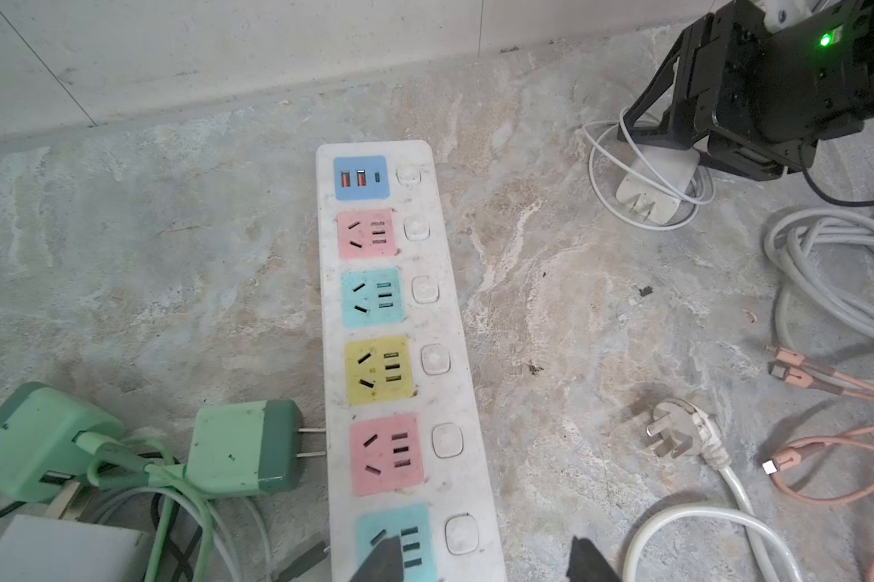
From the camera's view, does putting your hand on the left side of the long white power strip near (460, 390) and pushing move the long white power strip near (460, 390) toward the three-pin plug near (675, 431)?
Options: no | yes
yes
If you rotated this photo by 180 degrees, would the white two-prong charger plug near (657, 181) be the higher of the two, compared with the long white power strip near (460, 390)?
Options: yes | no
no
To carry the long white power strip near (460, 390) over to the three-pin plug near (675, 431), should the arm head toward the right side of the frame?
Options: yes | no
yes
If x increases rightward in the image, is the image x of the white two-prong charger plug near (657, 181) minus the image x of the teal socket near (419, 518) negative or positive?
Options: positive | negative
positive
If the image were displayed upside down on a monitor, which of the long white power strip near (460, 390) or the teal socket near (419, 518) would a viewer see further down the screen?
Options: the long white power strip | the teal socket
the long white power strip
